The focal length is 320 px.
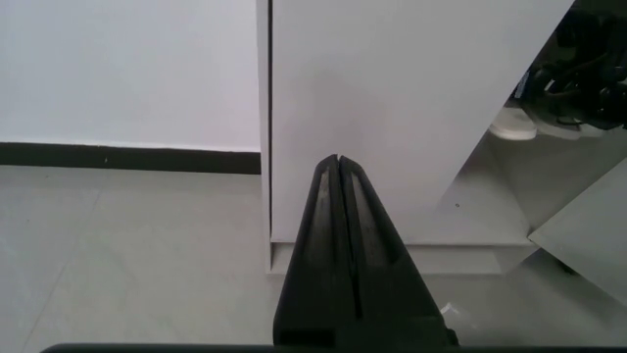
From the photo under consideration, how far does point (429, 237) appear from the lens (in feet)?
1.49

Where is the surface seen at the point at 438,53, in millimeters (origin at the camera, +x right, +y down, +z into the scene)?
(93, -92, 232)

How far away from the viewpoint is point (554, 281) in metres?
0.56

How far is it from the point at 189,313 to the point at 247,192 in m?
0.23

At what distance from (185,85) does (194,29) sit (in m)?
0.09

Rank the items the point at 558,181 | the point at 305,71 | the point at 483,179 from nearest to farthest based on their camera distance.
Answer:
the point at 305,71 → the point at 558,181 → the point at 483,179

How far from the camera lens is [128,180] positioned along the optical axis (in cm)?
60.3

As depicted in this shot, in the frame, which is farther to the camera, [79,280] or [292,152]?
[79,280]

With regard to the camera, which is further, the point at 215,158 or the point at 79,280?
the point at 215,158

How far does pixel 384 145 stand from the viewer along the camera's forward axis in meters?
0.30

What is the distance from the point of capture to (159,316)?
469 millimetres

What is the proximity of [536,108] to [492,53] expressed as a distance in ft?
0.45

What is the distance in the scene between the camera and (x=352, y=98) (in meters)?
0.26

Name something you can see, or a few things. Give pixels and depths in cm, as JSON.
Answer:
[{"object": "closed door", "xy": [392, 98], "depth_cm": 25.9}]

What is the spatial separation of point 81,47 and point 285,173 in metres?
0.38

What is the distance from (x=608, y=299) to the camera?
55.4 centimetres

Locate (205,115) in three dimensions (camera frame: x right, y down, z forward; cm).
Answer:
(-17.9, -10.9, 54.3)

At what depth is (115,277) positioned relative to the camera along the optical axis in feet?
1.63
